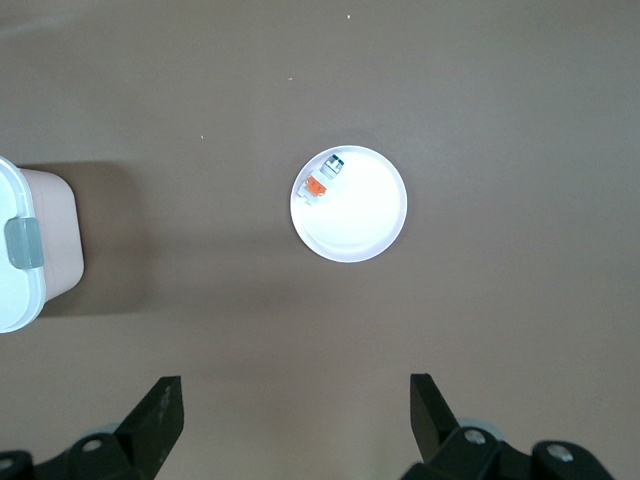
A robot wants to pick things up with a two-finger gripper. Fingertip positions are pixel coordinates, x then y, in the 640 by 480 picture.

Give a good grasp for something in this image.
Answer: [[377, 176], [394, 159]]

